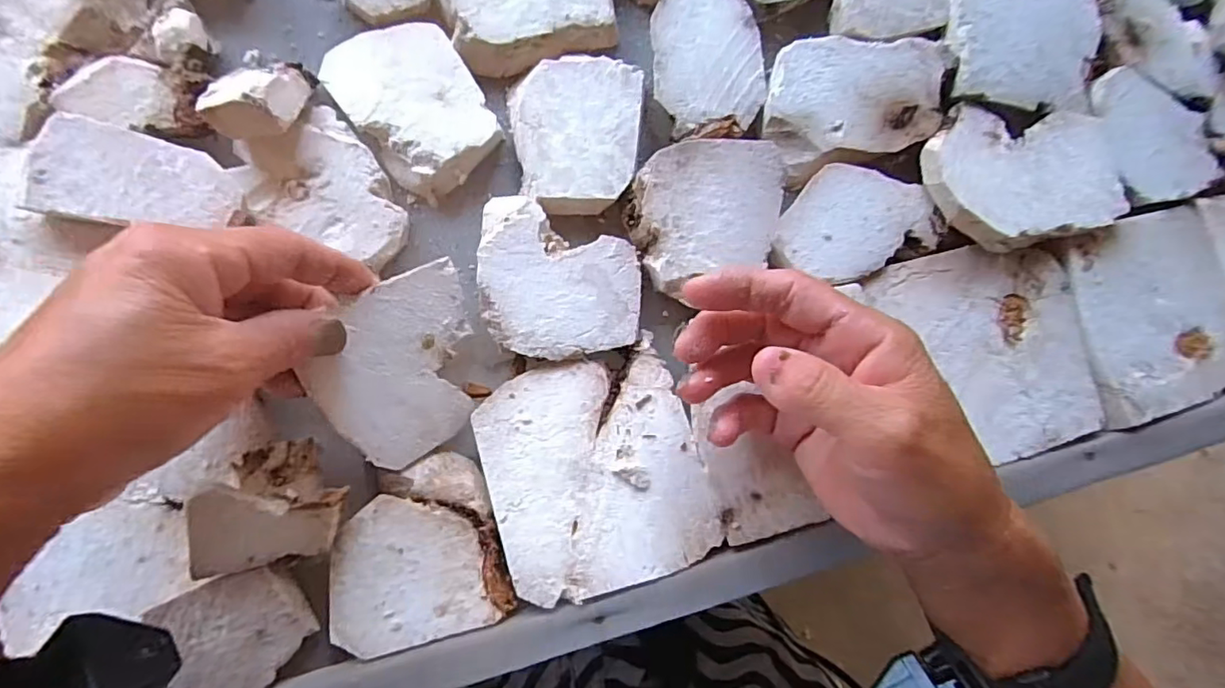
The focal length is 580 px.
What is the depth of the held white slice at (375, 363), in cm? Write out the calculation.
Edges: (298, 376), (462, 289)
True size ≈ 8.4 cm
Size in the image = √((462 - 298)² + (376 - 289)²) = 186 px
Distance = focal length × true size / size in the image = 580 × 8.4 / 186 = 26.2 cm
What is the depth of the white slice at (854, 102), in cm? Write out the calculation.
Edges: (762, 117), (942, 117)
True size ≈ 9.3 cm
Size in the image = 942 - 762 = 180 px
Distance = focal length × true size / size in the image = 580 × 9.3 / 180 = 30.0 cm
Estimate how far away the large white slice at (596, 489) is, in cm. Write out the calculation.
Edges: (558, 363), (629, 587)
True size ≈ 10.9 cm
Size in the image = √((629 - 558)² + (587 - 363)²) = 235 px
Distance = focal length × true size / size in the image = 580 × 10.9 / 235 = 26.9 cm
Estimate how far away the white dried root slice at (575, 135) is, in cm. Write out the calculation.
Edges: (575, 55), (575, 215)
True size ≈ 8.1 cm
Size in the image = 215 - 55 = 160 px
Distance = focal length × true size / size in the image = 580 × 8.1 / 160 = 29.4 cm
